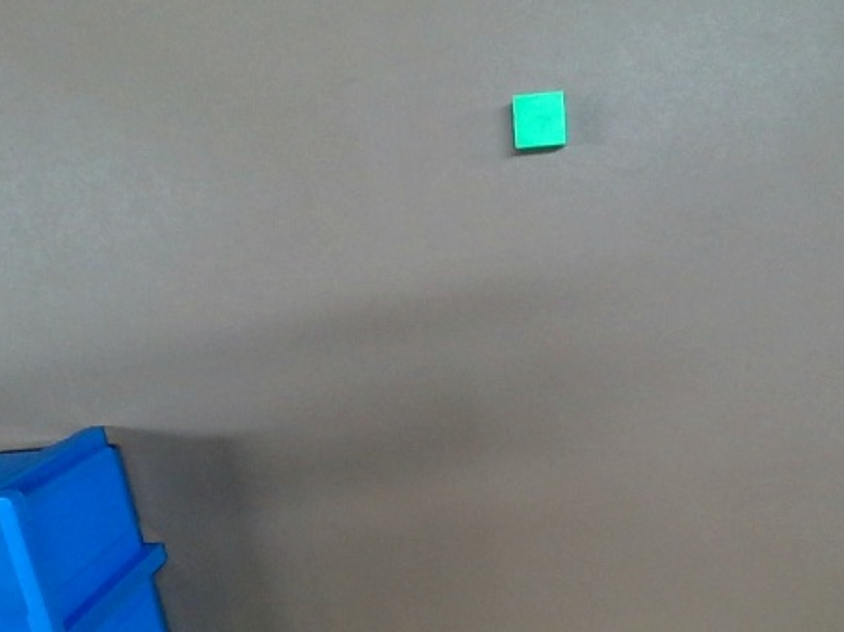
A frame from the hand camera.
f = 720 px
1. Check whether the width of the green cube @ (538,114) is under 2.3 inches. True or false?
True
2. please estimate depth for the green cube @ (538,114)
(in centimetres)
49.8 centimetres
